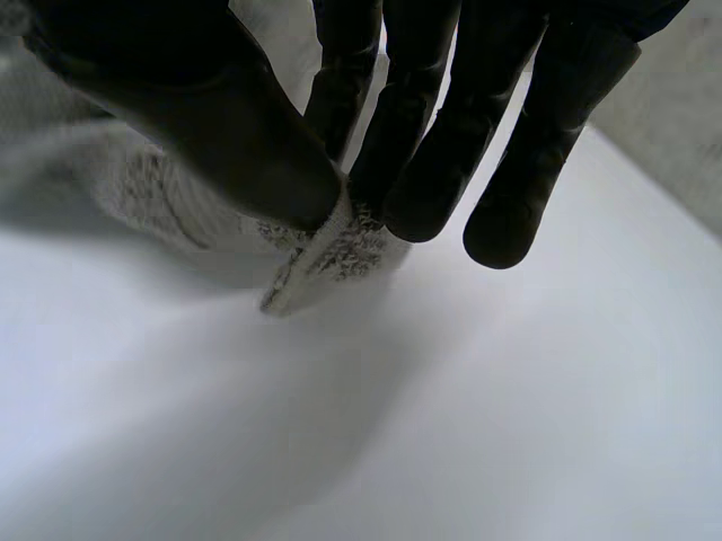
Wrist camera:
Q1. Could you tell me how far apart point column 461, row 378 and point column 612, row 153 really are?
A1. 0.446 metres

Q2. Point column 658, row 267 to point column 599, row 257, how far?
A2. 0.083 metres

Q3. Say the depth of point column 658, row 267.
A3. 0.405 metres

Q4. Where along the depth axis is point column 504, row 508, counting from the camera?
A4. 0.211 metres

Q5. Taking depth into account, what's the distance between point column 701, row 150 and point column 504, row 508?
A5. 0.519 metres

